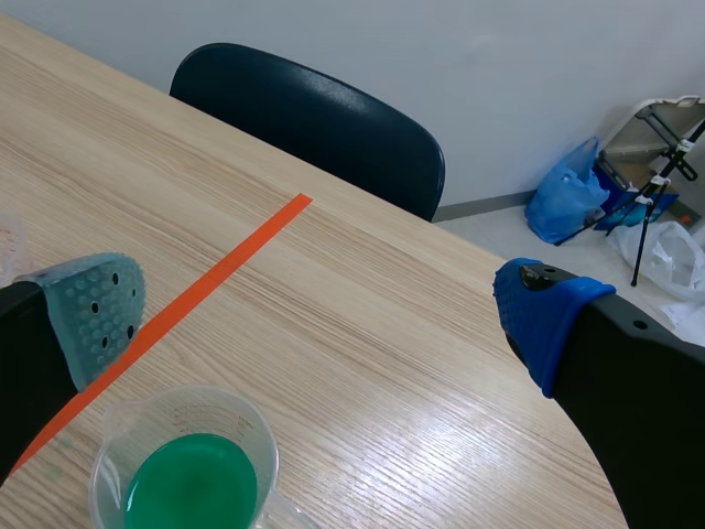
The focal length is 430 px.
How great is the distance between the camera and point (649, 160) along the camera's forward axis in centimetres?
207.6

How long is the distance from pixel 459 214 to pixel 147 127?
1385 millimetres

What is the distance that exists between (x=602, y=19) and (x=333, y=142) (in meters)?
1.184

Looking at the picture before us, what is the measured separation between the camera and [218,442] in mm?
292

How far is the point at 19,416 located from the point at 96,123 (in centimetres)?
58.3

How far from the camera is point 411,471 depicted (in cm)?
33.7

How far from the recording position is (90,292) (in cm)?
9.0

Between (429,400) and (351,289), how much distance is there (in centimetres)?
13.6

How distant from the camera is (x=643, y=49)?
1480 millimetres

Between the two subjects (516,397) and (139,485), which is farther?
(516,397)

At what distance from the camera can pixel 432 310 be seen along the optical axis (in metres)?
0.455

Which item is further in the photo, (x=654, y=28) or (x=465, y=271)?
(x=654, y=28)

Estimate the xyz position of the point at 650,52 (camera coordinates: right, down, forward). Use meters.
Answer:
(1.033, -0.741, 1.506)

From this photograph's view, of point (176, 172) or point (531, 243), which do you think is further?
point (531, 243)

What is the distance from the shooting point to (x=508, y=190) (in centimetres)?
177.7

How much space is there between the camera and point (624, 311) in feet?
0.258

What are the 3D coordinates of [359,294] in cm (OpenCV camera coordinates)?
(0.1, 3.4, 44.8)

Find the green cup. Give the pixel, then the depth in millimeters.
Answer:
(188, 475), 280 millimeters
